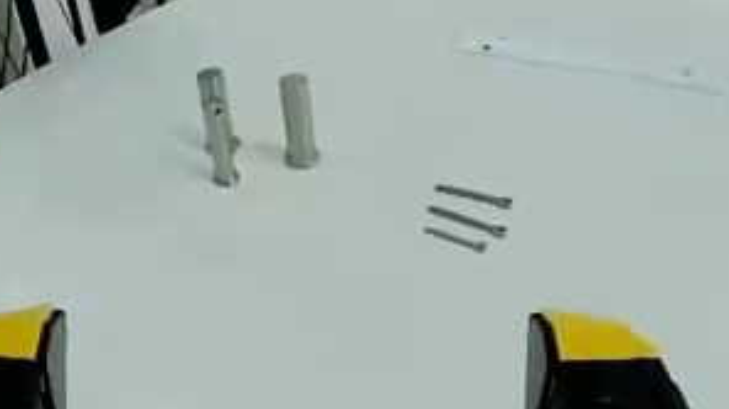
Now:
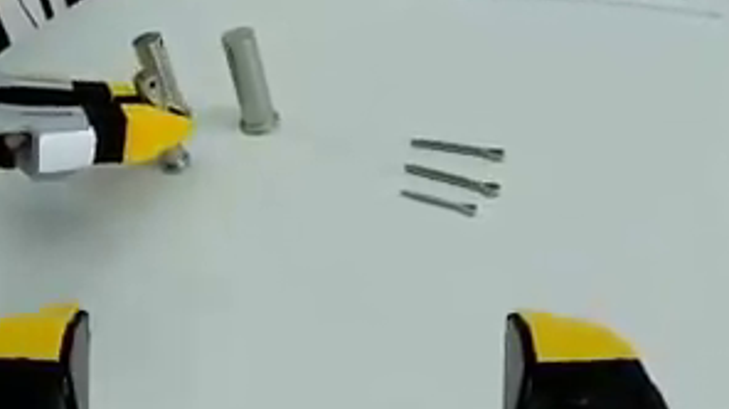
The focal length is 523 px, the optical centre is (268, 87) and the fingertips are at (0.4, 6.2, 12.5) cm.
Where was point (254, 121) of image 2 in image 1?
[299, 157]
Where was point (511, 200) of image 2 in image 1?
[518, 241]
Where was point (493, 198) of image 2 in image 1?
[501, 238]
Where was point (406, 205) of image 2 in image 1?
[428, 240]
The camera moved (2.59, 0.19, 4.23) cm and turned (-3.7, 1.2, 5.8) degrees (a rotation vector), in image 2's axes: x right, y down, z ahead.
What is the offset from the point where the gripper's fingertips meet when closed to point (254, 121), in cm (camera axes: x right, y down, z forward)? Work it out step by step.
In image 1: (299, 157)
Lens distortion: small
Without the rotation = (299, 157) rotated by (3.7, -1.2, -5.8) degrees = (293, 120)
Shift in x = 293 − 254 = 39 px
Pixels from centre = 293 − 268 = 25 px
Depth = (focal length × move right − pixels from centre × move ahead) ÷ shift = (523 × 2.59 − 25 × 4.23) ÷ 39 = (1354.57 − 105.75) ÷ 39 = 1248.82 ÷ 39 = 32.0 cm
Right of the camera = (x − centre x) × depth ÷ focal length = (254 − 268) × 32.0 ÷ 523 = -0.9 cm
Down from the camera = (y − centre y) × depth ÷ focal length = (121 − 87) × 32.0 ÷ 523 = 2.1 cm
Offset = (right, down, depth) − fingertips = (-0.9, 2.1, 32.0) − (0.4, 6.2, 12.5) = (-1.3, -4.1, 19.5) cm
Would closing now pinch that exact spot? no
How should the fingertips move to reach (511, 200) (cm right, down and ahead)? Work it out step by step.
In image 1: (518, 241)
Lens distortion: too large to triangulate
Estimated depth ≈ 23.4 cm
Right of the camera ≈ 12.0 cm
Down from the camera ≈ 5.6 cm
Offset = (right, down, depth) − fingertips = (12.0, 5.6, 23.4) − (0.4, 6.2, 12.5) = (11.6, -0.6, 10.9) cm
Would closing now pinch that exact spot? no
